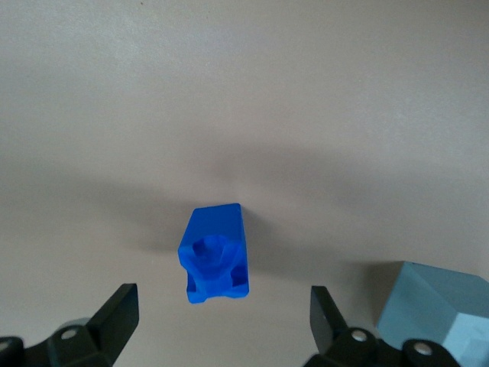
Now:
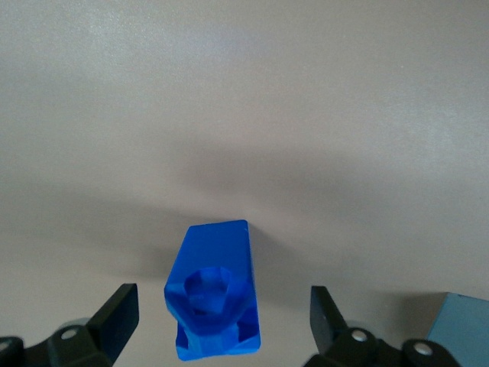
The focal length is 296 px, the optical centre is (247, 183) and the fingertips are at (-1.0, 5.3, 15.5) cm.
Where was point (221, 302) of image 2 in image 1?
[220, 259]
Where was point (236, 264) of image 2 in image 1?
[231, 233]
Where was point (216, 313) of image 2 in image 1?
[216, 265]
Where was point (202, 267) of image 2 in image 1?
[205, 236]
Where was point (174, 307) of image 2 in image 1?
[185, 261]
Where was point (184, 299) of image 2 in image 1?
[192, 256]
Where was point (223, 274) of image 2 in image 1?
[221, 240]
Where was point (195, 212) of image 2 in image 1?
[198, 196]
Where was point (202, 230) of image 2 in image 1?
[204, 211]
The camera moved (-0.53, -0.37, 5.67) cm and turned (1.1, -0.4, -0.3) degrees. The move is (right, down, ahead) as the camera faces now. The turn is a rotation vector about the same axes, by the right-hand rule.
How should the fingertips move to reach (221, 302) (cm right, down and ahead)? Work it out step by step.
Match in image 1: (220, 259)
Lens distortion: small
Corrected for the turn = (220, 259) rotated by (-1.1, 0.4, 0.3) degrees = (222, 265)
Shift in y = 265 - 302 = -37 px
Pixels from centre = 265 - 183 = 82 px
Depth = (focal length * move down - pixels from centre * move ahead) / shift = (296 * (-0.37) - 82 * 5.67) / (-37) = (-109.52 - 464.94) / (-37) = -574.46 / (-37) = 15.5 cm
Right of the camera = (x - centre x) * depth / focal length = (221 - 247) * 15.5 / 296 = -1.4 cm
Down from the camera = (y - centre y) * depth / focal length = (302 - 183) * 15.5 / 296 = 6.2 cm
From the fingertips = (right, down, depth) - fingertips = (-1.4, 6.2, 15.5) - (-1.0, 5.3, 15.5) = (-0.4, 0.9, 0.0) cm
Between the fingers? yes
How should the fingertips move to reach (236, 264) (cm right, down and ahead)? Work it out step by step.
Match in image 1: (231, 233)
Lens distortion: small
Corrected for the turn = (231, 233) rotated by (-1.1, 0.4, 0.3) degrees = (233, 239)
Shift in y = 239 - 264 = -25 px
Pixels from centre = 239 - 183 = 56 px
Depth = (focal length * move down - pixels from centre * move ahead) / shift = (296 * (-0.37) - 56 * 5.67) / (-25) = (-109.52 - 317.52) / (-25) = -427.04 / (-25) = 17.1 cm
Right of the camera = (x - centre x) * depth / focal length = (236 - 247) * 17.1 / 296 = -0.6 cm
Down from the camera = (y - centre y) * depth / focal length = (264 - 183) * 17.1 / 296 = 4.7 cm
From the fingertips = (right, down, depth) - fingertips = (-0.6, 4.7, 17.1) - (-1.0, 5.3, 15.5) = (0.4, -0.6, 1.6) cm
Between the fingers? no
